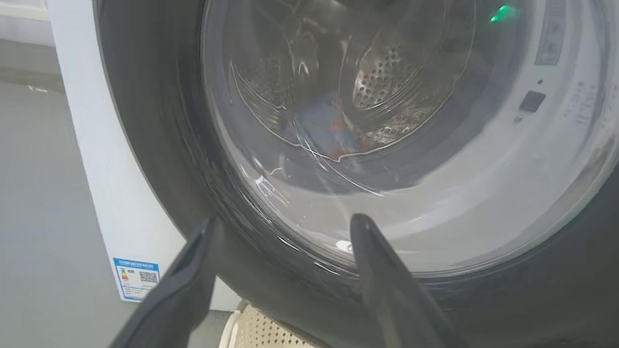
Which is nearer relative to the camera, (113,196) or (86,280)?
(113,196)

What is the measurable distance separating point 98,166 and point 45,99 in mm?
843

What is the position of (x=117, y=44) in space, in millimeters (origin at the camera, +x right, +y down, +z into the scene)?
(-146, -99, 233)

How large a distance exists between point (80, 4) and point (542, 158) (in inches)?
19.07

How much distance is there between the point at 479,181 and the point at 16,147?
39.59 inches

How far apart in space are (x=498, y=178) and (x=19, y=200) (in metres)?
0.879

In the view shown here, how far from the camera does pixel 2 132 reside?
78.0 centimetres

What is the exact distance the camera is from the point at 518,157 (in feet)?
1.246

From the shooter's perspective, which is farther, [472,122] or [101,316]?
[101,316]

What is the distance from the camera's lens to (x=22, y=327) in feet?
1.509

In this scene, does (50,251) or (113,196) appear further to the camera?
(50,251)

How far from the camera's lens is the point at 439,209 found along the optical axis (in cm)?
42.8

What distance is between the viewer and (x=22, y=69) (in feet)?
2.983

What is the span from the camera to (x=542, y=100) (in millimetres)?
345

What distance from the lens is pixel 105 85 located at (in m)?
0.293

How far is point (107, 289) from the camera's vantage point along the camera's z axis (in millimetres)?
538

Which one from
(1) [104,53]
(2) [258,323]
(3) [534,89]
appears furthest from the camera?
(2) [258,323]

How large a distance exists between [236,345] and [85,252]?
37.5 centimetres

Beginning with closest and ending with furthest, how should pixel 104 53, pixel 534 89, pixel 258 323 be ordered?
pixel 104 53, pixel 534 89, pixel 258 323

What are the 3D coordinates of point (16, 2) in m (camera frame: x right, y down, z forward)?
(-0.864, -0.507, 0.861)

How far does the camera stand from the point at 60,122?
868 millimetres

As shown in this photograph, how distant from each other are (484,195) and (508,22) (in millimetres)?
202

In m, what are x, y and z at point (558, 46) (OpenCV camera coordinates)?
(0.244, -0.125, 0.312)
